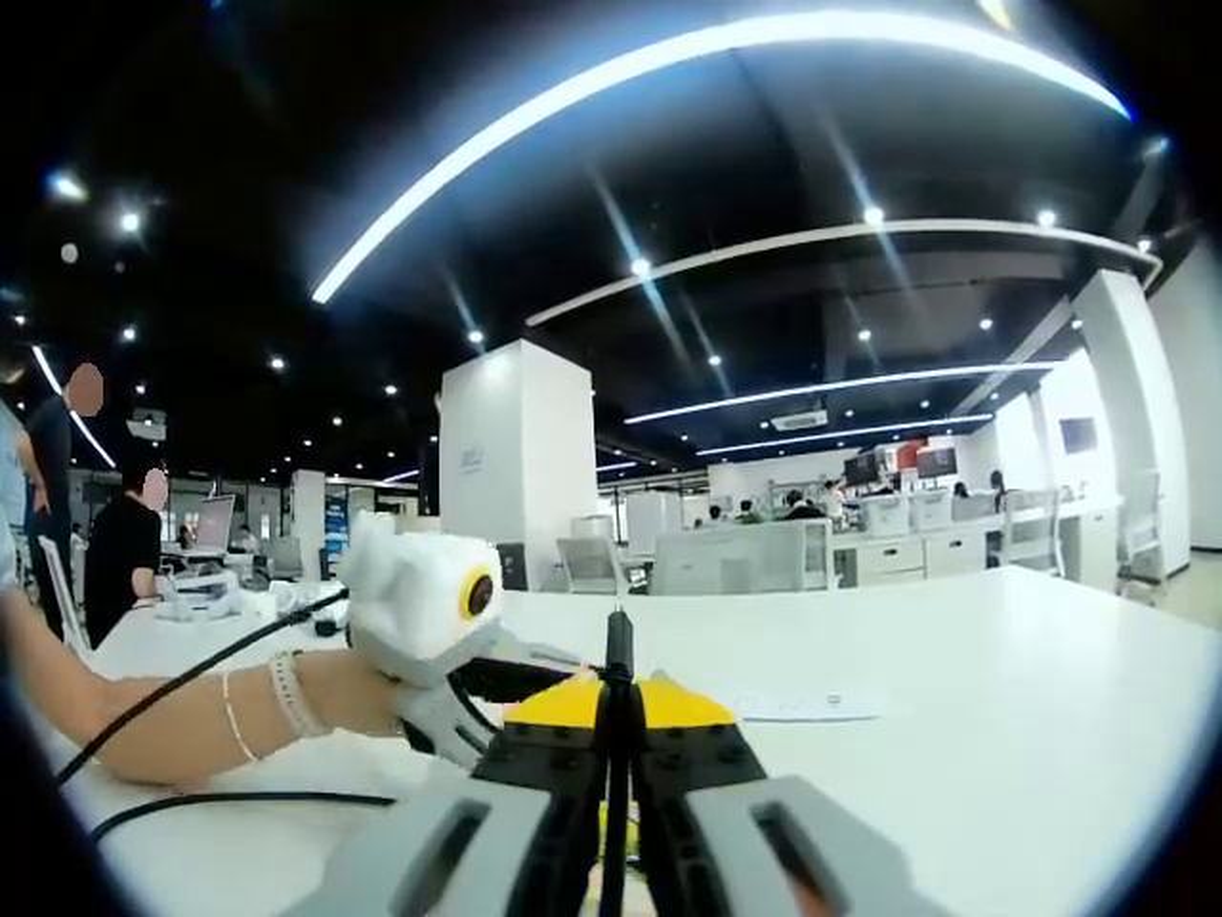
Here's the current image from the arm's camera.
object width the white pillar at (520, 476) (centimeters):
143.3
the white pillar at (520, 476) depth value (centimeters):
297.9
